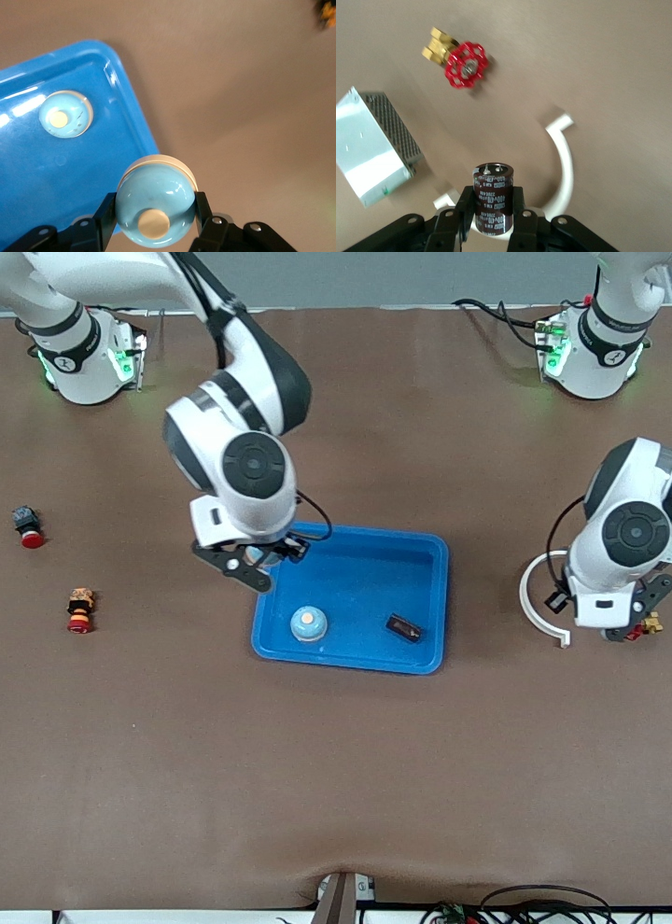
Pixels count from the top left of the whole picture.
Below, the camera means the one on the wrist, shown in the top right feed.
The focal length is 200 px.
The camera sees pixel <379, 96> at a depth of 0.27m.
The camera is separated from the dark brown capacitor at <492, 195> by 0.14m.
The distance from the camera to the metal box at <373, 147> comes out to 0.25m.
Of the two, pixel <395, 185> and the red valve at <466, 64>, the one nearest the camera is the red valve at <466, 64>.
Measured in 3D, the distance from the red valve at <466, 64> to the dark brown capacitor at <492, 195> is 0.13m.
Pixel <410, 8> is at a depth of 0.25m.
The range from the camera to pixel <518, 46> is 0.22m.
